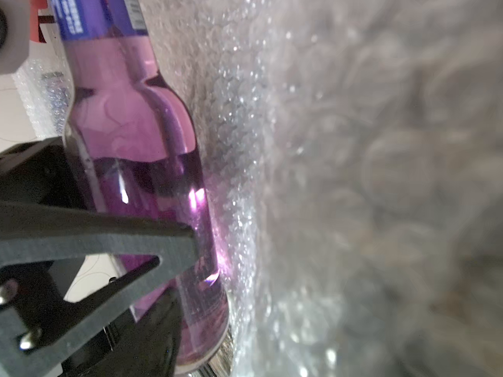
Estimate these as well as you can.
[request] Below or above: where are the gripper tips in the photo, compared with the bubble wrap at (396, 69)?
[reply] below
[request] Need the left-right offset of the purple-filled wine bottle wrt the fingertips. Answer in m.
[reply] left: 0.059 m
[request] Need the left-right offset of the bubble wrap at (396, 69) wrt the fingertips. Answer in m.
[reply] right: 0.032 m
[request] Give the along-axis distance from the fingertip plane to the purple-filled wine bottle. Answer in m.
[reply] approximately 0.043 m
